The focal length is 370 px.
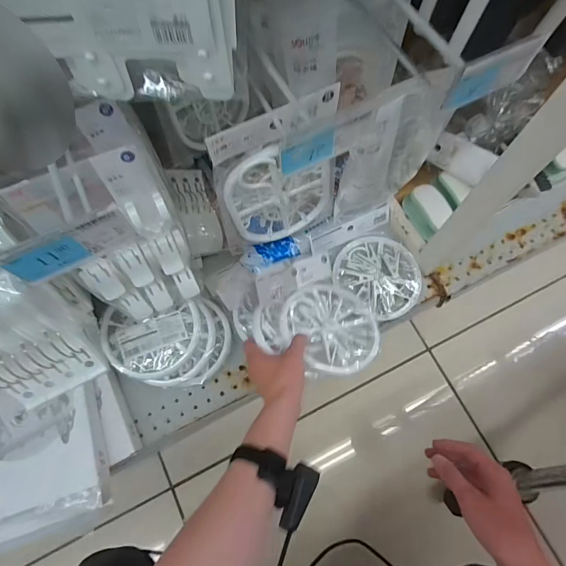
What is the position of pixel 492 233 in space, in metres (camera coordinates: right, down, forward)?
(0.411, -0.098, 0.736)

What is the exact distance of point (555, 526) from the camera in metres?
0.833

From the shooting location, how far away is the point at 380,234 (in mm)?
729

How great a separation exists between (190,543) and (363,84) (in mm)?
578

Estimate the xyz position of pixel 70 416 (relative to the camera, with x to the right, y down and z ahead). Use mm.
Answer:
(-327, 206, 577)

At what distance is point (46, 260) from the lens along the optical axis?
0.251m

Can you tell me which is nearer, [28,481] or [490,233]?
[28,481]

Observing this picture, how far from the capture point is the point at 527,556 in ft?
1.173

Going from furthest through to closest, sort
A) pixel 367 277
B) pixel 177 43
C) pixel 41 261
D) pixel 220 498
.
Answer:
pixel 367 277 > pixel 220 498 > pixel 177 43 > pixel 41 261

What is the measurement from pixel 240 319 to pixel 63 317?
1.019ft

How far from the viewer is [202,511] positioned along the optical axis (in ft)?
1.151

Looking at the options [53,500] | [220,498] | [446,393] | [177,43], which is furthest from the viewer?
[446,393]

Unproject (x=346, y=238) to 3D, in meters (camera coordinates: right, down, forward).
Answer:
(0.123, -0.086, 0.724)

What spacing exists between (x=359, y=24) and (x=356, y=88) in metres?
0.089

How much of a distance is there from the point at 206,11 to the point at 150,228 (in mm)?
228

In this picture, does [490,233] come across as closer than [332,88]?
No

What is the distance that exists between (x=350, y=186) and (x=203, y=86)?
24.9 centimetres

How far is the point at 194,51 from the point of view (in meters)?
0.281

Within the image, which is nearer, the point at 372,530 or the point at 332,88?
the point at 332,88

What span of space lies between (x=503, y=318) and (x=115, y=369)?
1044 mm

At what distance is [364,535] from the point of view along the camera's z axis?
0.751 metres

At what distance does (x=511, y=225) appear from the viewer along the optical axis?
29.44 inches

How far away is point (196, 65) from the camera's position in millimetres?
293
